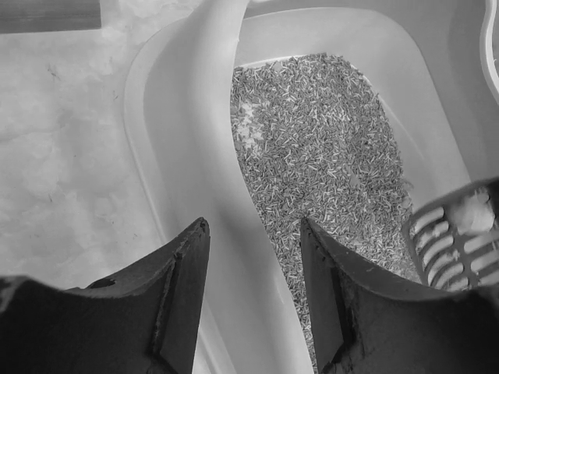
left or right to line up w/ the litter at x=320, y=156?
right
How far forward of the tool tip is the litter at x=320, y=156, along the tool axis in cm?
roughly 16.1 cm
